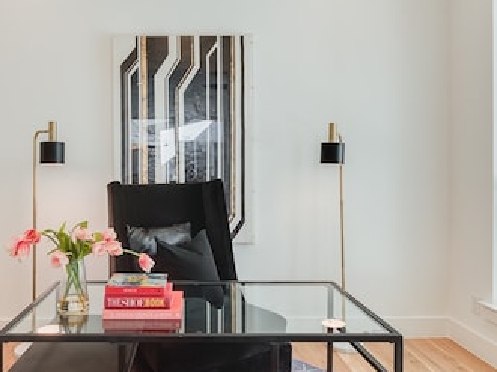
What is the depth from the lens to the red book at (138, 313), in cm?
176.4
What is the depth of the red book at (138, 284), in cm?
181.4
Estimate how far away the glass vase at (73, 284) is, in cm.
186.3
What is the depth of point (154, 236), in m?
2.773
